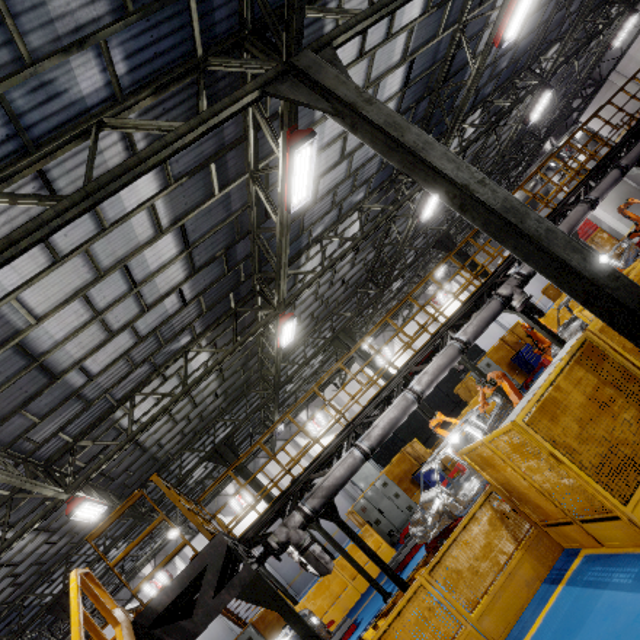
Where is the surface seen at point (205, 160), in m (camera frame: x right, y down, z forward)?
(-2.16, -2.93, 8.98)

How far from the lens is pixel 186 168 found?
28.7 ft

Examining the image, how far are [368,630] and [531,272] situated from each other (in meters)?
10.9

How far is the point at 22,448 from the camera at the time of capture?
10291 mm

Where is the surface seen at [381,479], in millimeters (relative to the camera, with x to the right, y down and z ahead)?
(2646, 6945, 19635)

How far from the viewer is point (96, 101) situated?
654 cm

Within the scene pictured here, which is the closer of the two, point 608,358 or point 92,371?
point 608,358

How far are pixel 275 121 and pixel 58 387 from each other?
730 centimetres

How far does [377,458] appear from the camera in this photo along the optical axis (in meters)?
25.3

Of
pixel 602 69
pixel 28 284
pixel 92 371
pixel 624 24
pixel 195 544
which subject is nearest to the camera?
pixel 28 284

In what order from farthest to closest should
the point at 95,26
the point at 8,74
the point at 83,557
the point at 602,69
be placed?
1. the point at 602,69
2. the point at 83,557
3. the point at 95,26
4. the point at 8,74

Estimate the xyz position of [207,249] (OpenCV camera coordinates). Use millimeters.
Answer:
(-2653, -1596, 10995)

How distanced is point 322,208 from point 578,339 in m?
9.12

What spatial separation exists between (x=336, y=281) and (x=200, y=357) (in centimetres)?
792

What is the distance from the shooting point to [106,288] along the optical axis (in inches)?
358

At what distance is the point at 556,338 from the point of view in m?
13.4

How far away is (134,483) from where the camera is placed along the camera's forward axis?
688 inches

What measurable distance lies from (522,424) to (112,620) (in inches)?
237

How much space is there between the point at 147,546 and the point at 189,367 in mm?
18696

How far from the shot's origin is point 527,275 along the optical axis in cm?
1369

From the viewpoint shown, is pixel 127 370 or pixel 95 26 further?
pixel 127 370

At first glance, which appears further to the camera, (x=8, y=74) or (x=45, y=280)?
(x=45, y=280)

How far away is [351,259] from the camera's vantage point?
1995 centimetres
